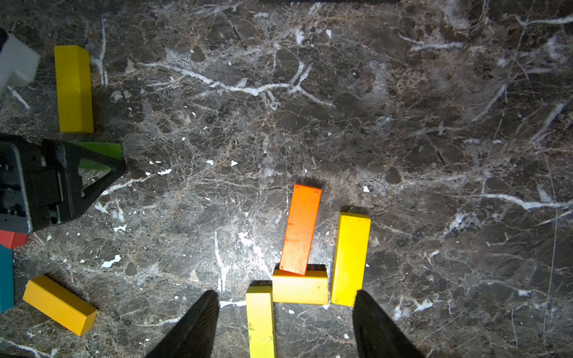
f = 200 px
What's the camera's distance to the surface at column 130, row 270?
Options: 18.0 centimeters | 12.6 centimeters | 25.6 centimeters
25.6 centimeters
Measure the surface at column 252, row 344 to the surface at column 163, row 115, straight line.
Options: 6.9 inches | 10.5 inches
10.5 inches
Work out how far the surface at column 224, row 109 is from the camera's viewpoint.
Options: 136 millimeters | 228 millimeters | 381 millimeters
228 millimeters
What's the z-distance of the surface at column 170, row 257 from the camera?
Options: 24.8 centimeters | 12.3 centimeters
24.8 centimeters
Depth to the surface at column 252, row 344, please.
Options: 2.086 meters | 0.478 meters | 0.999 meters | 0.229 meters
0.229 meters
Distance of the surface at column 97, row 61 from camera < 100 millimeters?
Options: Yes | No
No
